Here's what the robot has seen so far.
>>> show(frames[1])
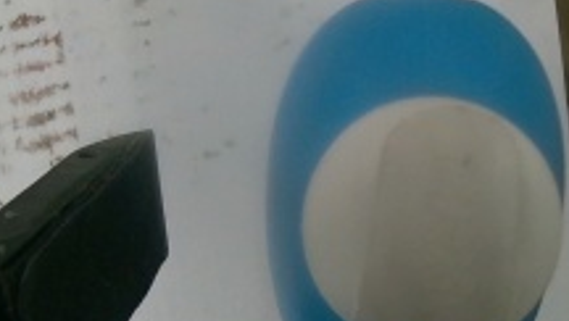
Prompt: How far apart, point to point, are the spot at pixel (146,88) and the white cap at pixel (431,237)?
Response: Somewhere around 22.6 centimetres.

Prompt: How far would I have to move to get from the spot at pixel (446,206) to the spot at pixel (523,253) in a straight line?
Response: Straight line: 1.2 centimetres.

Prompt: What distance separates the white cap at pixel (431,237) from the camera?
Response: The white cap at pixel (431,237) sits about 6.3 centimetres away.

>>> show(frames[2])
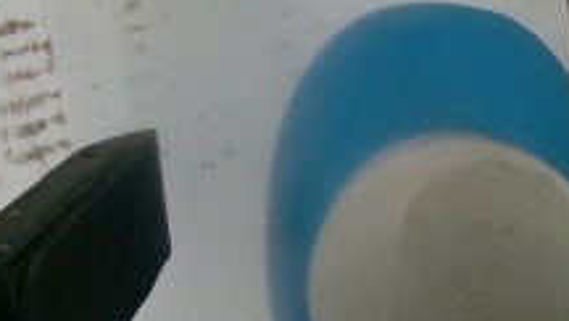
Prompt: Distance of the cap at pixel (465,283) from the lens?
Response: I'd say 5.1 centimetres.

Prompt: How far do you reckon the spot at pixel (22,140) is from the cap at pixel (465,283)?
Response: Estimated: 25.7 centimetres.

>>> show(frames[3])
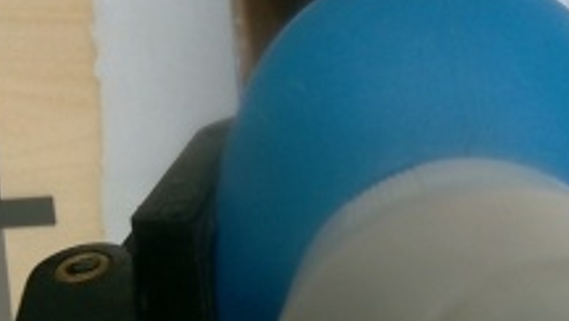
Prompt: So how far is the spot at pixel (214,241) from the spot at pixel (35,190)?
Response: 37.8 centimetres or so.

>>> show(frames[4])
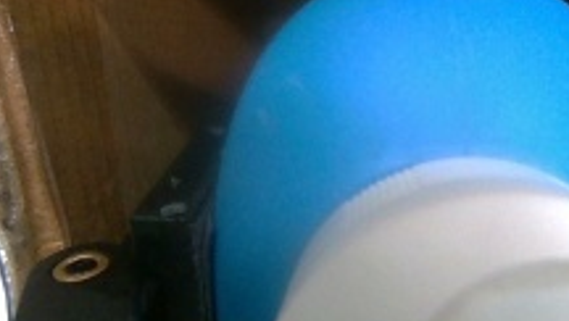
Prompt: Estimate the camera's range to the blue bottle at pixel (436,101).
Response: 7.2 centimetres.

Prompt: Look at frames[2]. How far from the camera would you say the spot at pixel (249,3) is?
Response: It's roughly 24.7 centimetres from the lens.

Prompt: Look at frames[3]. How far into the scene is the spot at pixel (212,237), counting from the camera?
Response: Roughly 9.3 centimetres.

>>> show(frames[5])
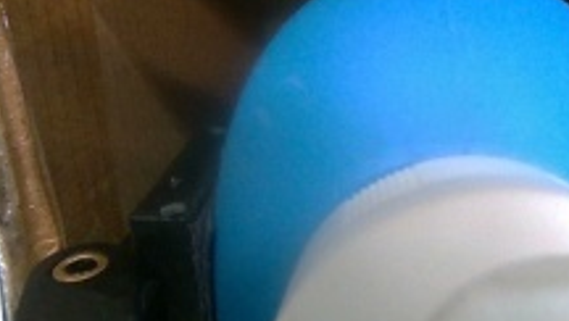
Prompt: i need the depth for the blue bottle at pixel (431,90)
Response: The blue bottle at pixel (431,90) sits about 7.2 centimetres away.

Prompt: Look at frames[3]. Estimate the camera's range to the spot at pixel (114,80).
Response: Close to 40.0 centimetres.

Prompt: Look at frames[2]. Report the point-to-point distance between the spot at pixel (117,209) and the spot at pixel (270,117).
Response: 16.9 centimetres

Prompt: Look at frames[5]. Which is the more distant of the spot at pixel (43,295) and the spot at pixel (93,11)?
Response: The spot at pixel (93,11) is farther.

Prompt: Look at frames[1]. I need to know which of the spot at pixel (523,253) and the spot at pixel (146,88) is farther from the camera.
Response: The spot at pixel (146,88) sits farther back.

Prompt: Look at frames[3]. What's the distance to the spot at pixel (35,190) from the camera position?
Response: 43.4 centimetres, roughly.

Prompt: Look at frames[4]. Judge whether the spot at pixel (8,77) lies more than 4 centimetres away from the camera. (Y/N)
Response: Y

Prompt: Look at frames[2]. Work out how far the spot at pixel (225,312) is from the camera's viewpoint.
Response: Around 26.8 centimetres.

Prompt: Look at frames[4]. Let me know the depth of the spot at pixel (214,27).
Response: The spot at pixel (214,27) sits about 15.7 centimetres away.

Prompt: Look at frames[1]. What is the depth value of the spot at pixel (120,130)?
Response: About 27.5 centimetres from the camera.

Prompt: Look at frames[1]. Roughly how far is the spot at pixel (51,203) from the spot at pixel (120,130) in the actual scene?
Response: Roughly 20.4 centimetres.

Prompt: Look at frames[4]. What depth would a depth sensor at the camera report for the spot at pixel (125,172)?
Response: Somewhere near 9.0 centimetres.

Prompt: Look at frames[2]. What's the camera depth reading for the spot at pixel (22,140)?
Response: Somewhere near 27.0 centimetres.

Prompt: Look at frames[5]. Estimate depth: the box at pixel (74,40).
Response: It's roughly 8.9 centimetres from the lens.

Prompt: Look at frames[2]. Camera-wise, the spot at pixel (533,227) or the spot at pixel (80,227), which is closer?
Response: That's the spot at pixel (533,227).

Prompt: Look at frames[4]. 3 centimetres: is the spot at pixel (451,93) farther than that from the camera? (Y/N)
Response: Y

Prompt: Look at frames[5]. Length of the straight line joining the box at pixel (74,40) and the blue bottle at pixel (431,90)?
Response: About 5.4 centimetres, straight-line.

